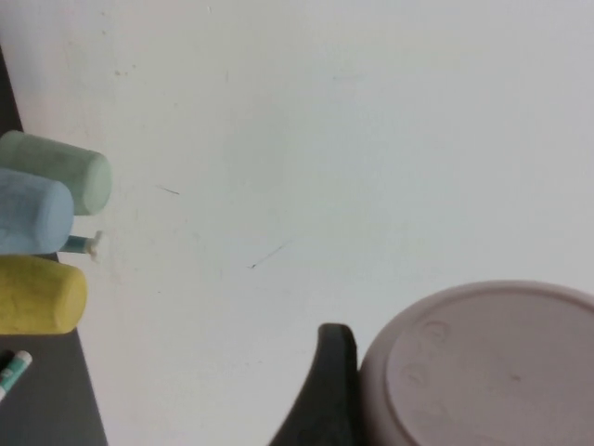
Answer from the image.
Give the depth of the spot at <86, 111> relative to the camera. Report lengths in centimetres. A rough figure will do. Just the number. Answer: 64
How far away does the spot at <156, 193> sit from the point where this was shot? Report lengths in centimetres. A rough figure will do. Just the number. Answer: 69
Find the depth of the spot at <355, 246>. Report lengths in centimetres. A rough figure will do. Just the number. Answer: 69
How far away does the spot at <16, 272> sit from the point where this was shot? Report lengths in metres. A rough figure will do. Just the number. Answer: 0.44
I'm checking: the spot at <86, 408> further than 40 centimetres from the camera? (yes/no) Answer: Yes
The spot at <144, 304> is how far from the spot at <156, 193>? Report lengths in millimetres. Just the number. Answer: 186
